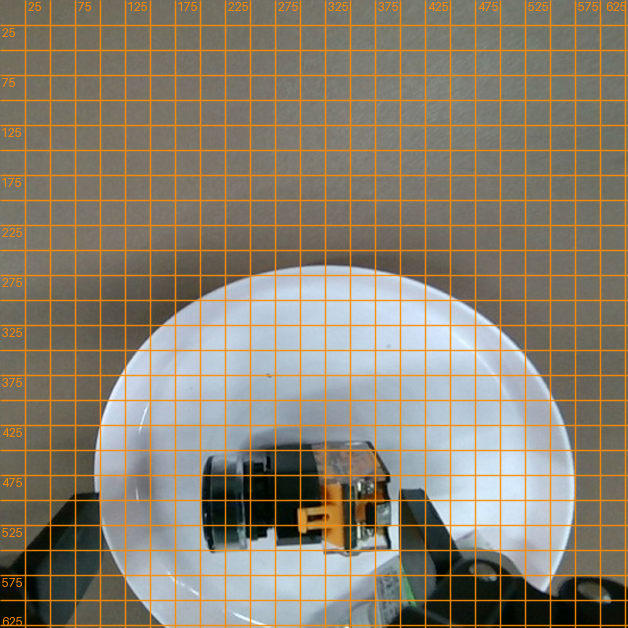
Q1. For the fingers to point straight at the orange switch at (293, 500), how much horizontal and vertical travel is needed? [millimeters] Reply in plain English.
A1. 15 mm right and 7 mm down, roughly.

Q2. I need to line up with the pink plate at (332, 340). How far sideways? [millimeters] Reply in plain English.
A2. 31 mm right to line up with the pink plate at (332, 340).

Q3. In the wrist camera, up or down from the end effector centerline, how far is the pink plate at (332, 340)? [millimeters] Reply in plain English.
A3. 46 mm up relative to the gripper axis.

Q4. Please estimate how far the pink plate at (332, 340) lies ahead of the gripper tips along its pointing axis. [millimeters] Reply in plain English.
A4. 40 mm from the fingertips.

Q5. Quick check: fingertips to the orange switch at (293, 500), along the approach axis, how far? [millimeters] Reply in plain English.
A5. Approximately 13 mm.

